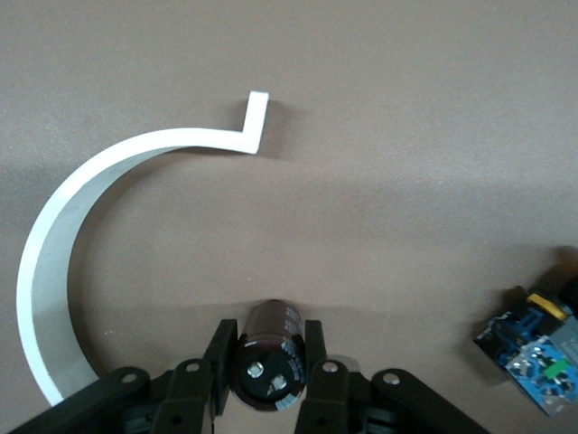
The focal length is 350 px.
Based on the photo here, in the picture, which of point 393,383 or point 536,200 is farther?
point 536,200

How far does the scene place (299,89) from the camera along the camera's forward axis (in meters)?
0.17

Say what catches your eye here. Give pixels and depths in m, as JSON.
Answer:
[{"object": "capacitor", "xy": [269, 355], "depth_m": 0.130}]

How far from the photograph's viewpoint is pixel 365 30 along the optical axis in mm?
163

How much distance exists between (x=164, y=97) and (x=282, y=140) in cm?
5.8

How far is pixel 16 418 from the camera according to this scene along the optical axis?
17.7cm

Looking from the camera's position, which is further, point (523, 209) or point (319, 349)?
point (523, 209)

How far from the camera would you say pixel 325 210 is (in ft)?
0.56

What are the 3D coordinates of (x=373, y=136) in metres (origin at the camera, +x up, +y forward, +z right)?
(0.041, 0.169, 0.039)

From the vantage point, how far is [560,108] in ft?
0.56

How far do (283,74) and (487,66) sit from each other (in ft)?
0.32

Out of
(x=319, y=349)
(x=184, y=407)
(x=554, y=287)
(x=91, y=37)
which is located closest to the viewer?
(x=184, y=407)

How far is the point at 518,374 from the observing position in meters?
0.16

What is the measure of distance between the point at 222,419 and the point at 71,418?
106 millimetres

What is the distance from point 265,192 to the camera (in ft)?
0.56

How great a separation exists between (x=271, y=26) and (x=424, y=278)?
5.62 inches

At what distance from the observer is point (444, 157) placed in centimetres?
17.1

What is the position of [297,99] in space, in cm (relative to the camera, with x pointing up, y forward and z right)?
(5.7, 16.5, 0.3)
